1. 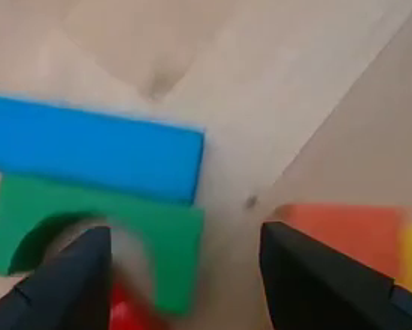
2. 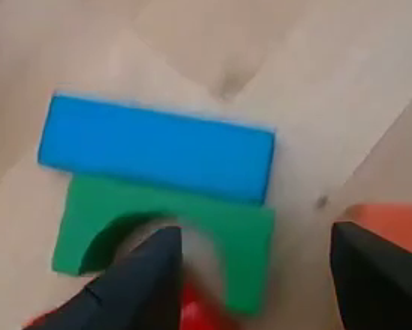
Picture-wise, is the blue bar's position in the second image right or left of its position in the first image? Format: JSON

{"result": "right"}

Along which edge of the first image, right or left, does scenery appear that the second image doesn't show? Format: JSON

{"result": "right"}

